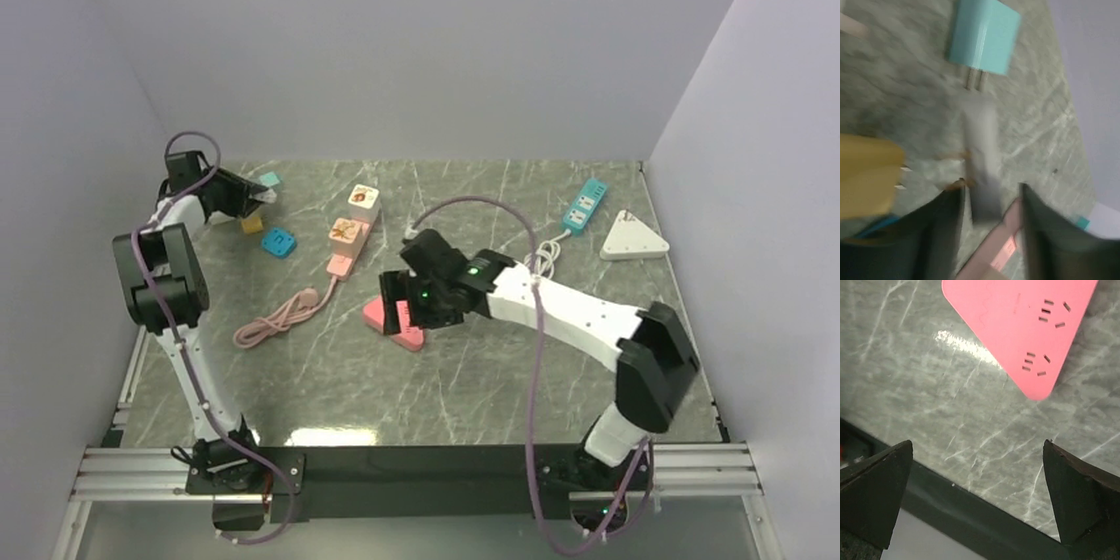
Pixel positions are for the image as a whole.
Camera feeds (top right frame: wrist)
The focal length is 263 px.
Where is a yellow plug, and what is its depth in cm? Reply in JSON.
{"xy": [842, 174], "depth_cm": 12.2}
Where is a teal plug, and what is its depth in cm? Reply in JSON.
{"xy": [985, 37], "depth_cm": 16.2}
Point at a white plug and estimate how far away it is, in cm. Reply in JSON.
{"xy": [979, 155], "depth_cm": 12.9}
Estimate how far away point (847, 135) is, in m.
0.132
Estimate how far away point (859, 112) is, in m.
0.144
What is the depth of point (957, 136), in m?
0.217
